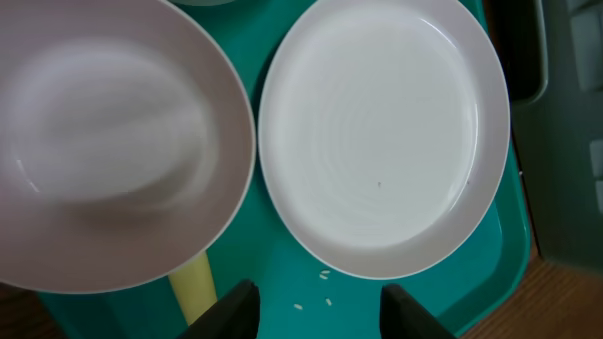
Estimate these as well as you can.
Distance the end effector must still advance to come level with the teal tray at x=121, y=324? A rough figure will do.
5 cm
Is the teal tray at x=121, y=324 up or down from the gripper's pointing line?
Down
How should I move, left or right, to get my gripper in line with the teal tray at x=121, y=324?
Left
